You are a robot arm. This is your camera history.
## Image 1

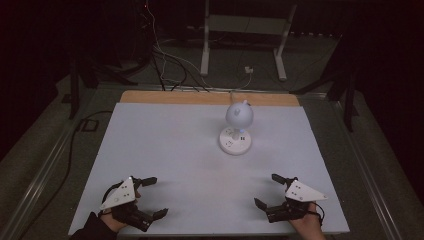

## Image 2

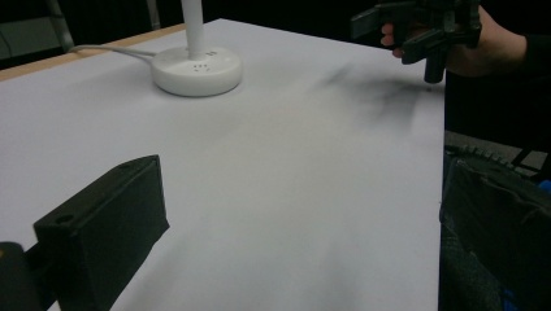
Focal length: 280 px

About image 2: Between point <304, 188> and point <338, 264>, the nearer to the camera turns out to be point <338, 264>.
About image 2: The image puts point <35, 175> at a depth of 224 mm.
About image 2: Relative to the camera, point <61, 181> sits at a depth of 220 mm.
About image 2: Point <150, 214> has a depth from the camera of 84 mm.
